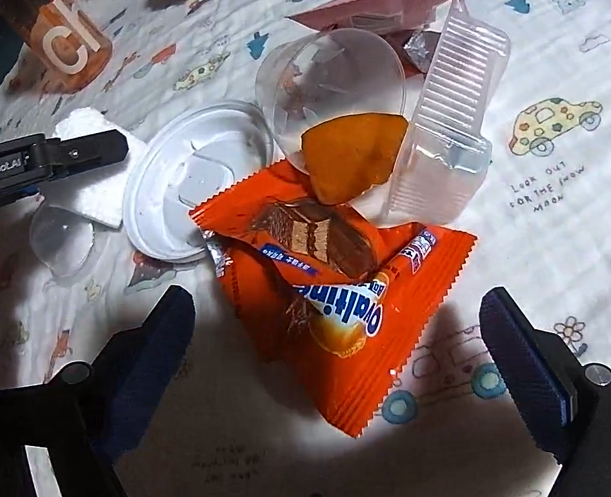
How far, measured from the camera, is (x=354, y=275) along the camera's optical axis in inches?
5.08

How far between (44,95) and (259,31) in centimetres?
36.3

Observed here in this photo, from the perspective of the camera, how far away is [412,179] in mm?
126

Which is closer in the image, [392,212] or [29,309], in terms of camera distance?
[392,212]

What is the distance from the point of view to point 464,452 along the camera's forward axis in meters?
0.11

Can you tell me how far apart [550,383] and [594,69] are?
162 mm

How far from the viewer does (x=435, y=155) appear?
11.3 centimetres

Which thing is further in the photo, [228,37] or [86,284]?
[228,37]

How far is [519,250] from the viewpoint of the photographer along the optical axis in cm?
13.3

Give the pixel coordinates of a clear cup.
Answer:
[331,90]

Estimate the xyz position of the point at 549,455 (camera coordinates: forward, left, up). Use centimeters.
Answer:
(9.9, -7.6, -7.2)

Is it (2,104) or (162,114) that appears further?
(2,104)

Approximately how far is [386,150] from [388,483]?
0.13 m

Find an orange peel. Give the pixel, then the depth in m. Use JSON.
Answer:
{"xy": [350, 154], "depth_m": 0.154}

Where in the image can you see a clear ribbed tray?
(447, 128)

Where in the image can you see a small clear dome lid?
(63,241)

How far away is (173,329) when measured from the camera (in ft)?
0.35

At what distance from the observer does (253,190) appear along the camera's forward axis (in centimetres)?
16.9

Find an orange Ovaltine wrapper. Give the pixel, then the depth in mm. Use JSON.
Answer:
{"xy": [334, 277], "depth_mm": 123}

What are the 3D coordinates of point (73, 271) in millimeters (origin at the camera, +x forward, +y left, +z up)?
(234, 155, -21)

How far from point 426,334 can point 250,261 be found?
0.225 ft

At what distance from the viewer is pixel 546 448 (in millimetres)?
68
